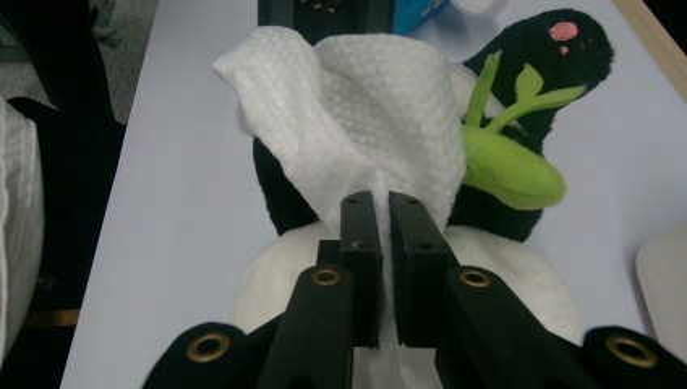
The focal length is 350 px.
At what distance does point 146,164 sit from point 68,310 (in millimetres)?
143

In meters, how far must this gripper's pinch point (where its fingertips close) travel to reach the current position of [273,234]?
0.120

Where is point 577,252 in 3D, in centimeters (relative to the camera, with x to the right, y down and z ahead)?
(16.4, 3.9, 24.4)

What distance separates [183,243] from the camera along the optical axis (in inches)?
8.20

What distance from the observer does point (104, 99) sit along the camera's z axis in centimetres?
47.2

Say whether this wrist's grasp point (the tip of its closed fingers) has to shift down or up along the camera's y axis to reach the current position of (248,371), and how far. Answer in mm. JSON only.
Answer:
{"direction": "down", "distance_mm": 19}

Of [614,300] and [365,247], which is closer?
[365,247]

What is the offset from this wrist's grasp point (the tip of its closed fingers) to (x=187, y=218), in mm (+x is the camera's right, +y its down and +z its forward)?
(-105, 5, 104)

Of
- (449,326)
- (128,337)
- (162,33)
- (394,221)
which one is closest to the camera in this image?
(449,326)

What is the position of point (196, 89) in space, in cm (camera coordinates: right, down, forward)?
(-11.0, -8.0, 26.4)

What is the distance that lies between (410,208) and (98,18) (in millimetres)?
1640

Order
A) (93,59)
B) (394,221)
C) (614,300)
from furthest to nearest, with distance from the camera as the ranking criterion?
(93,59) → (614,300) → (394,221)

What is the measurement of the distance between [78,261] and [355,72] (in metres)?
0.300

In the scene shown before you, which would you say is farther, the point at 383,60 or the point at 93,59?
the point at 93,59

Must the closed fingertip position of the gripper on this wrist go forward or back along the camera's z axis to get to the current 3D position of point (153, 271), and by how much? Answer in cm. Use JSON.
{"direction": "forward", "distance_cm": 8.6}

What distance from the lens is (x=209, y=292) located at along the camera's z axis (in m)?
0.197

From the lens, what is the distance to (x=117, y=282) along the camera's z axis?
0.193 metres

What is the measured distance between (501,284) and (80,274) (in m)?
0.328

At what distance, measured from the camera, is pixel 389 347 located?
82mm

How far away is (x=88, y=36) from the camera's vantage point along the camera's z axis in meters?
0.406

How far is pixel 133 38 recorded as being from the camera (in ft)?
4.166

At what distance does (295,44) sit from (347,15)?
0.073 meters

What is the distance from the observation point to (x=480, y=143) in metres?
0.108

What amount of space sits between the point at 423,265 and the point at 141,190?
0.206 m

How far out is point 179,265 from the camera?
0.202 meters

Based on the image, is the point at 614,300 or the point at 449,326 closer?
the point at 449,326

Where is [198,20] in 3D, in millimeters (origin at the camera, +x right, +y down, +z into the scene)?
(-124, -152, 301)
